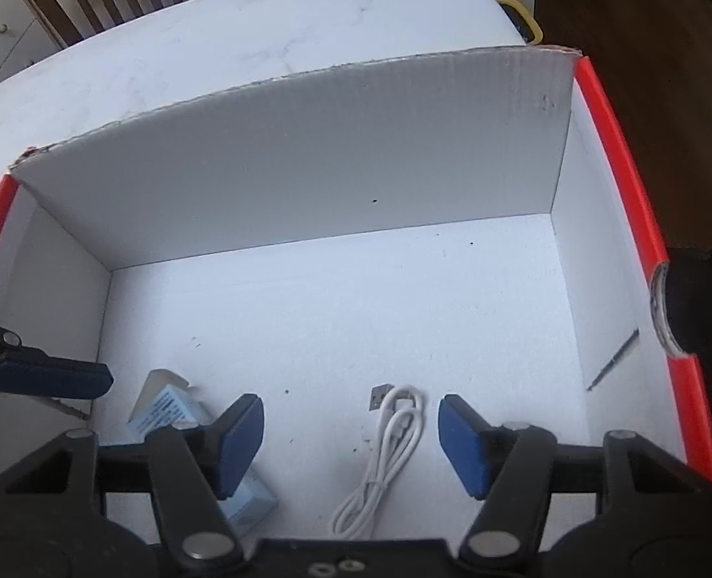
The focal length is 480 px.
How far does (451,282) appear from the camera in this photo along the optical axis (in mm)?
255

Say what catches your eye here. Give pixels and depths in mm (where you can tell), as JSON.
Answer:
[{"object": "tabletop", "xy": [247, 37], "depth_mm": 406}, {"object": "coiled cable", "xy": [387, 457]}, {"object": "box", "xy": [312, 161], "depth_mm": 233}]

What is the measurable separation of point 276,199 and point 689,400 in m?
0.21

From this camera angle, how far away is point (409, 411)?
0.735ft

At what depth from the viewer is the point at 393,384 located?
23.7 cm

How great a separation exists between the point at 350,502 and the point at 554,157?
195 millimetres

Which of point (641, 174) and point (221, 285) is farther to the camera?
point (641, 174)

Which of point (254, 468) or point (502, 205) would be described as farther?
point (502, 205)

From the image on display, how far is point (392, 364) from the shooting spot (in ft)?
0.79

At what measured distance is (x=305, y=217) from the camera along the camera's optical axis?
0.27m

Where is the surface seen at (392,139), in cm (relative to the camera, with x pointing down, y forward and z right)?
(-7.0, 22.2, 1.7)

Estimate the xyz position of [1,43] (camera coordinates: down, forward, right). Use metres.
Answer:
(-0.614, 0.857, -0.877)

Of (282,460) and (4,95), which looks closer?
(282,460)

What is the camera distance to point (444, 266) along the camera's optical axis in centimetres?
26.0

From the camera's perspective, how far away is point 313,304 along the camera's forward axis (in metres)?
0.27

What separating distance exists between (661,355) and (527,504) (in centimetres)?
8.7

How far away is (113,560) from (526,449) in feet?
0.24

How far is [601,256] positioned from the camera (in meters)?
0.18
